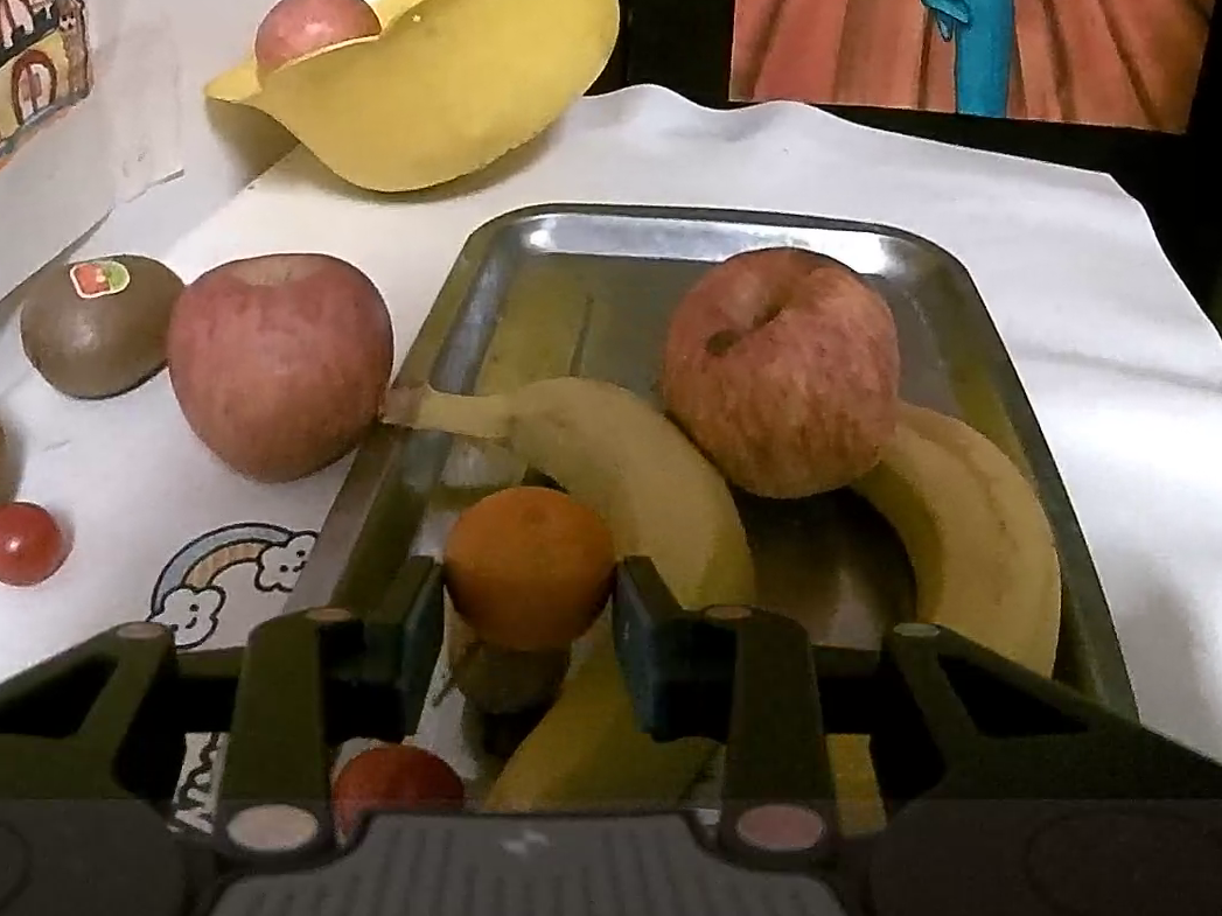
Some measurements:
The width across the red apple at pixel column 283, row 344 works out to 6.5 cm.
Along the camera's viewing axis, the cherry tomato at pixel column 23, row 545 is 20.9 cm out.
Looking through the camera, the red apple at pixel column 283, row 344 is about 22.8 cm away.
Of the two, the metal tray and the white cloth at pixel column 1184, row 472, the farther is the metal tray.
